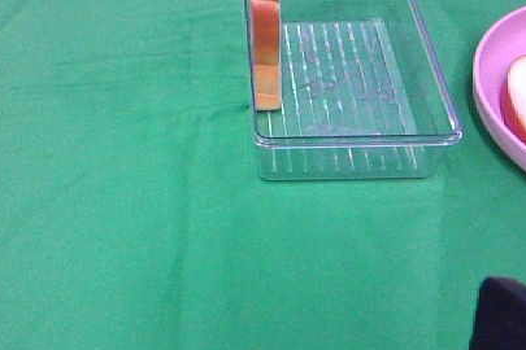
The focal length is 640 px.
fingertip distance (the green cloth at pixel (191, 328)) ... 27 cm
